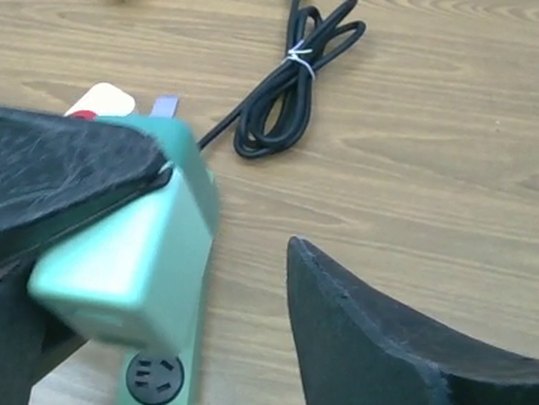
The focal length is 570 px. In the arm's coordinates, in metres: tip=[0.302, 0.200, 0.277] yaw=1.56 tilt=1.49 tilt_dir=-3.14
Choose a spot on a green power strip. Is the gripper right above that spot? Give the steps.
Green power strip: at (125, 279)
Spot straight below the gripper: (167, 256)
Gap right in the picture: about 0.000 m
Gap up in the picture: about -0.024 m
Picture right, in the arm's axes = (cos(yaw), sin(yaw)) = (cos(1.56), sin(1.56)) = (0.011, 1.000)
Picture up, in the arm's axes = (-sin(yaw), cos(yaw)) = (-1.000, 0.011)
Move = gap right * picture right + gap up * picture up = 0.000 * (0.011, 1.000) + (-0.024) * (-1.000, 0.011) = (0.024, 0.000) m
Target = tip + move = (0.302, 0.200) + (0.024, 0.000) = (0.326, 0.200) m
Distance to move = sqrt(0.024^2 + 0.000^2) = 0.024 m
Lined up (within 0.02 m)? 0.024 >= 0.02, so no
